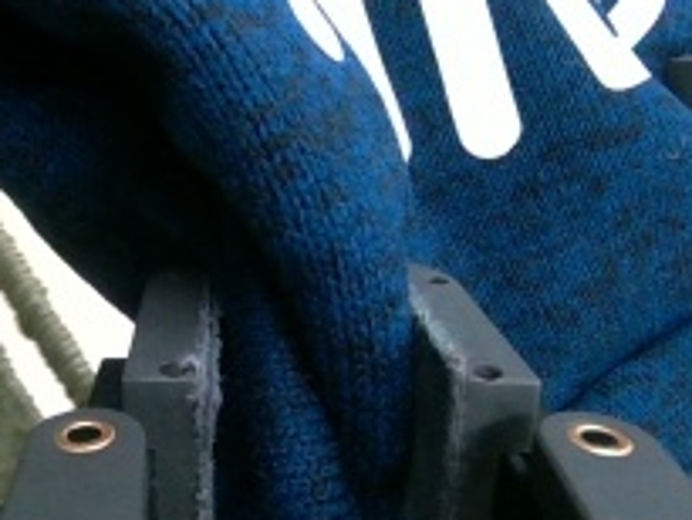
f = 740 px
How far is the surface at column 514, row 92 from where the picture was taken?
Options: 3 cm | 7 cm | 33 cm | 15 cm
15 cm

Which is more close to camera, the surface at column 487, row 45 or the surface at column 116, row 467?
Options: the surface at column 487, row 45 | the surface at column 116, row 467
the surface at column 116, row 467

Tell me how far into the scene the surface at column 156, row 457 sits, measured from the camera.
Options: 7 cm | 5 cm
7 cm

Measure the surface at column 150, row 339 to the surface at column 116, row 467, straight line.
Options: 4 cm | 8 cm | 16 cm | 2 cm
2 cm

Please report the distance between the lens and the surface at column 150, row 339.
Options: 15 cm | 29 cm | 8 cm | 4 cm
8 cm

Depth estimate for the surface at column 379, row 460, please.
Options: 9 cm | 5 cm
9 cm

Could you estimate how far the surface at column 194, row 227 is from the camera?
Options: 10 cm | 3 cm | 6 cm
10 cm

